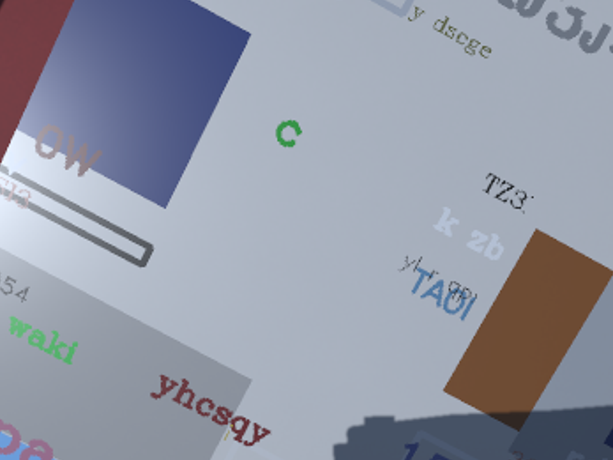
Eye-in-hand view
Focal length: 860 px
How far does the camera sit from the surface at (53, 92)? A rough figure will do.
163 millimetres
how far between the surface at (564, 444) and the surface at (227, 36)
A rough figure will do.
97 millimetres
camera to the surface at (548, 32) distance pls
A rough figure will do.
146 millimetres
